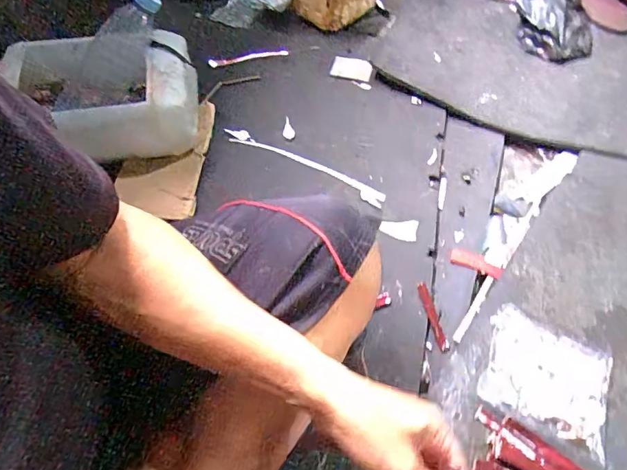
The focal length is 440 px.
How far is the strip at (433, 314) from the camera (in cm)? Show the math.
Endpoints: (420, 283), (445, 352)
True size: about 9.3 cm
Size in pixels = sqrt((445 - 420)^2 + (352 - 283)^2) = 73 px
Distance = focal length * true size / size in pixels = 440 * 9.3 / 73 = 56.1 cm
